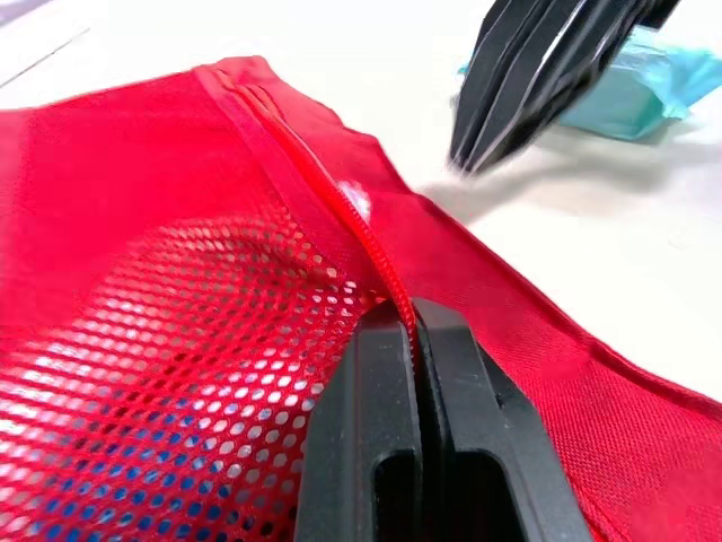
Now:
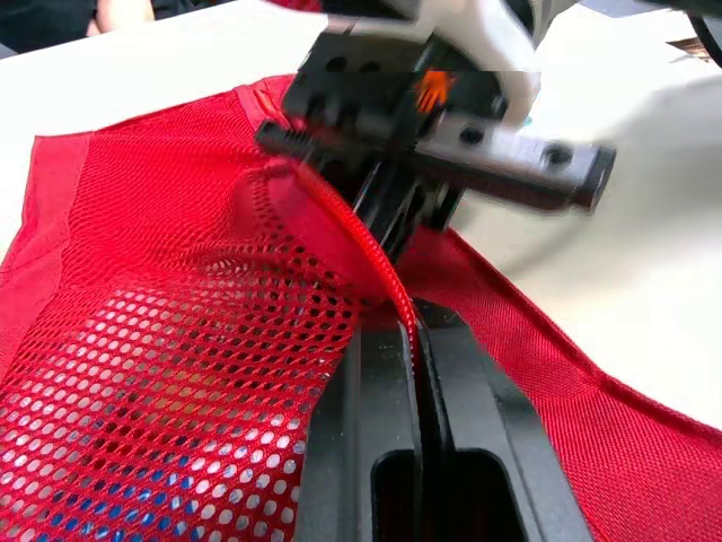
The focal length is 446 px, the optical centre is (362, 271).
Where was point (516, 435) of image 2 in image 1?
on the gripper
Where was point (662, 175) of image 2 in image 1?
out of view
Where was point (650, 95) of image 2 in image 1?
out of view
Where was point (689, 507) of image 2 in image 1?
moved
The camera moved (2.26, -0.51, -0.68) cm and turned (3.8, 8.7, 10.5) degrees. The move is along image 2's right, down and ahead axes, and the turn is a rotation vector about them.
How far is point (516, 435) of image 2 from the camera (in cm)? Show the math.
In image 1: it moves with the camera, so can't triangulate
Depth ≈ 6.0 cm
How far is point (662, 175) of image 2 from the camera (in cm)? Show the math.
In image 1: out of view, so can't triangulate
Depth ≈ 19.9 cm
